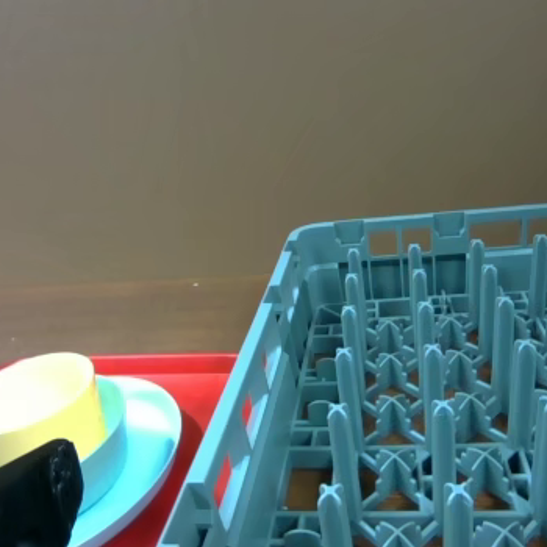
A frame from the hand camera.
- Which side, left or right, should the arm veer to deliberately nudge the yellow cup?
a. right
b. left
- b
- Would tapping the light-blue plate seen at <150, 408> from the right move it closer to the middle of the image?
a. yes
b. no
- b
